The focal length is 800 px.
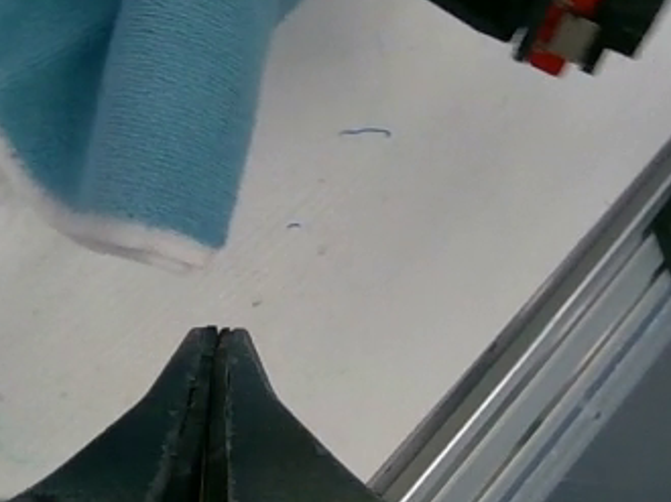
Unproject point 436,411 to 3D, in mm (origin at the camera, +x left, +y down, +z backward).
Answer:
(-45, 73, -372)

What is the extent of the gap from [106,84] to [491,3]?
0.302 ft

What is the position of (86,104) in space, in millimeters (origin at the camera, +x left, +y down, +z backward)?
(69, -40, -212)

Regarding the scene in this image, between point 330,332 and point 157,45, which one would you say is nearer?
point 157,45

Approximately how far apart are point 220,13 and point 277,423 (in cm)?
12.0

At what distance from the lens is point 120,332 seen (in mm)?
262

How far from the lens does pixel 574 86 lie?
362mm

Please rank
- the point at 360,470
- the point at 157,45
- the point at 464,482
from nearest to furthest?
1. the point at 157,45
2. the point at 360,470
3. the point at 464,482

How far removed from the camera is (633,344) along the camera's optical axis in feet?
1.47

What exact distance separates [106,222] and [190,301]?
0.10 m

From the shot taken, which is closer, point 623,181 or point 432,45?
point 432,45

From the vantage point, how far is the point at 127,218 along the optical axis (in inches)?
7.09

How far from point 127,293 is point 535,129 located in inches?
7.72

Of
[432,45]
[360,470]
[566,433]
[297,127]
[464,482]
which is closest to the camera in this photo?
[297,127]

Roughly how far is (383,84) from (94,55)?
121mm

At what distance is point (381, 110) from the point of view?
300 millimetres

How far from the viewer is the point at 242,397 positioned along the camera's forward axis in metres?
0.10

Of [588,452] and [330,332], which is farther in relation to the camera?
[588,452]

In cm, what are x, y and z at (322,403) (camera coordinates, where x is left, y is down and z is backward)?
(0.6, 6.2, -32.8)

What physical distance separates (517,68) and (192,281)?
0.545ft

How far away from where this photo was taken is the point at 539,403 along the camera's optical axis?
41.5 centimetres

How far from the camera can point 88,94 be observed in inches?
8.36

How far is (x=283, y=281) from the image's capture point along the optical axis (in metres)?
0.30
